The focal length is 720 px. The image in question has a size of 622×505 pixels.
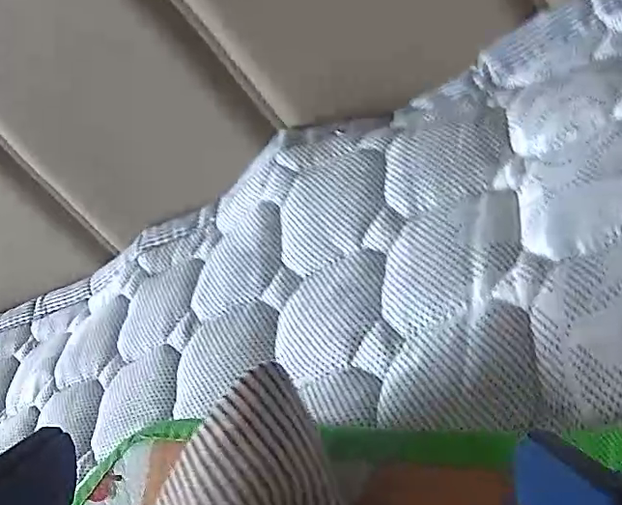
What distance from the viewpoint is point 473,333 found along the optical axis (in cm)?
27.7

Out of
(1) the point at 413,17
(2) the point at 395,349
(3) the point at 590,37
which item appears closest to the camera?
(2) the point at 395,349

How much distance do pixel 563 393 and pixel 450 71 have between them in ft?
0.799

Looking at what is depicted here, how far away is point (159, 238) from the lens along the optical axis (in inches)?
20.25

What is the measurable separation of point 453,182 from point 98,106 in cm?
25.5

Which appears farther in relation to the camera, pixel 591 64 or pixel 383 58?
pixel 383 58

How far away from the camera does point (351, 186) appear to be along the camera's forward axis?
1.291ft

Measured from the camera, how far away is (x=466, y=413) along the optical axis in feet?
0.847

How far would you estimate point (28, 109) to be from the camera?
47.9cm

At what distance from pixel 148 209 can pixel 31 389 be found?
0.533 feet

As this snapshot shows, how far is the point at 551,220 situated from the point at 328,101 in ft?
0.654

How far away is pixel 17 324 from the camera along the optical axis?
59.6 centimetres

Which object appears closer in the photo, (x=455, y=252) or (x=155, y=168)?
(x=455, y=252)

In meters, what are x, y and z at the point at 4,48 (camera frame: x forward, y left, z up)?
(0.447, 0.208, 0.140)

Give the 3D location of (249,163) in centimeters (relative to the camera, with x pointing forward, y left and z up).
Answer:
(48.7, 4.2, 6.0)

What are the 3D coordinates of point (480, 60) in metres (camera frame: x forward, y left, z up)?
(0.408, -0.100, 0.114)

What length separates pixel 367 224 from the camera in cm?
37.2

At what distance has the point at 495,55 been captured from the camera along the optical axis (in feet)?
1.302

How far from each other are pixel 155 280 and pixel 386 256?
19.9 cm

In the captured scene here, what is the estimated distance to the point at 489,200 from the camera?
12.74 inches

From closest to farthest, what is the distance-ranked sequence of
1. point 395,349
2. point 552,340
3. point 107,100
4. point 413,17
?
point 552,340 < point 395,349 < point 413,17 < point 107,100

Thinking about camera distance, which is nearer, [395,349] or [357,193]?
[395,349]

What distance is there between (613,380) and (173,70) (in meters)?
0.332
